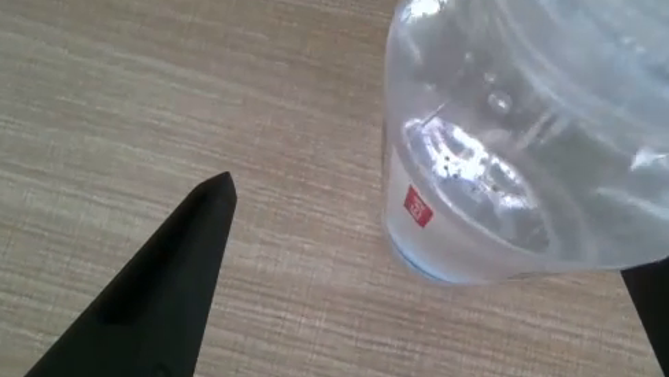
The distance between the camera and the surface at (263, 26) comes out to 0.262 m.
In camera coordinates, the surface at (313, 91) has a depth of 0.250 m.
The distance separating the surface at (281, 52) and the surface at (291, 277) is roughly 0.125 m.
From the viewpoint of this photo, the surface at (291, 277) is 0.224 m away.
